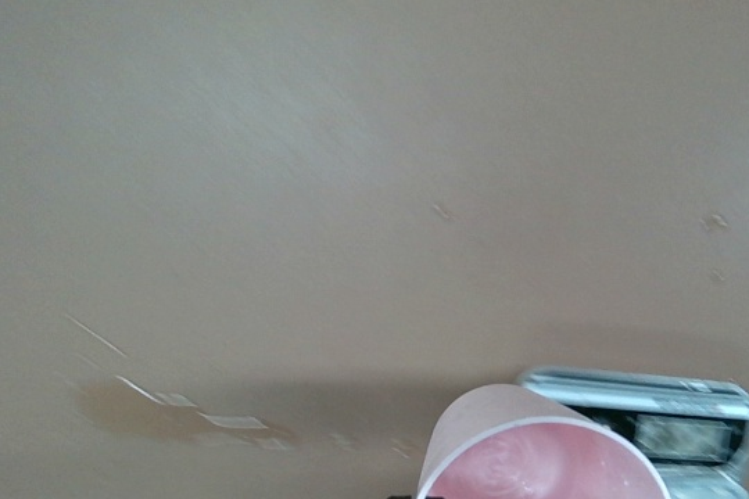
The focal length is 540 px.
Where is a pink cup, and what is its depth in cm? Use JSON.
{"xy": [549, 494], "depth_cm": 22.3}
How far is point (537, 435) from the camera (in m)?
0.235
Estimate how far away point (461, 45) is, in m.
0.283
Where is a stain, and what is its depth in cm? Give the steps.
Pixel: (118, 405)
Endpoints: (75, 392), (268, 450)
Size in the image = √((268 - 75)² + (450 - 392)²) = 202 px
True size ≈ 10.5 cm
Distance from the camera = focal length × true size / size in the image = 540 × 10.5 / 202 = 28.1 cm
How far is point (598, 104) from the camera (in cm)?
29.7
